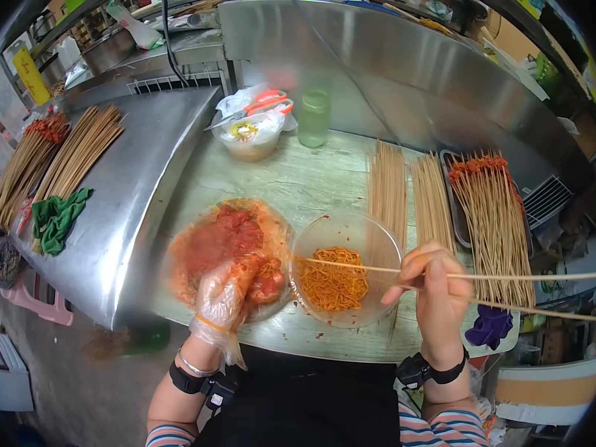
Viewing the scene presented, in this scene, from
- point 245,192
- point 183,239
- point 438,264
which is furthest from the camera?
point 245,192

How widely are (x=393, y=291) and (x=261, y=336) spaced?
268mm

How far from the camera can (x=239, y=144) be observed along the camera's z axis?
1.551 feet

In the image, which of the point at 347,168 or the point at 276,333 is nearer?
the point at 276,333

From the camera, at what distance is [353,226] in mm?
462

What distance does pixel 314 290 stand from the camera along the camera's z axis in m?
0.372

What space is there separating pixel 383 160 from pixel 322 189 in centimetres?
18.9

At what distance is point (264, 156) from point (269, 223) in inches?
7.92

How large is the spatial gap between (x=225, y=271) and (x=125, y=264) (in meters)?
0.209

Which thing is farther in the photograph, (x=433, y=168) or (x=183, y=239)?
(x=433, y=168)

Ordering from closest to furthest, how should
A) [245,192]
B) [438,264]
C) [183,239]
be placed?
[438,264] → [183,239] → [245,192]

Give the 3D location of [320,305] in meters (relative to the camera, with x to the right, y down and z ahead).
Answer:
(0.038, 0.137, 0.363)

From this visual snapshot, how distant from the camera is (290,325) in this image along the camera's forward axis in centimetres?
38.3

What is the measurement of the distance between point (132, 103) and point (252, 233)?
55.0 centimetres

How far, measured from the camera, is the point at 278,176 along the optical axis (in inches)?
20.08

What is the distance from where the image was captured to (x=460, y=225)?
489mm

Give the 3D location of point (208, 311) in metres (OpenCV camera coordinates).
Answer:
(-0.101, 0.100, 0.231)

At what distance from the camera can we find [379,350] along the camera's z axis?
1.197ft

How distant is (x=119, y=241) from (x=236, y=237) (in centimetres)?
21.7

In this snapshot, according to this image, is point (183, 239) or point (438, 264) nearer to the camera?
point (438, 264)

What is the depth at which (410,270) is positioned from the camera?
0.588 feet

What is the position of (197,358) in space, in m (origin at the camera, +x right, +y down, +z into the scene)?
(-0.123, 0.167, 0.225)

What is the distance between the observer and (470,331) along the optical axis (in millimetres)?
356
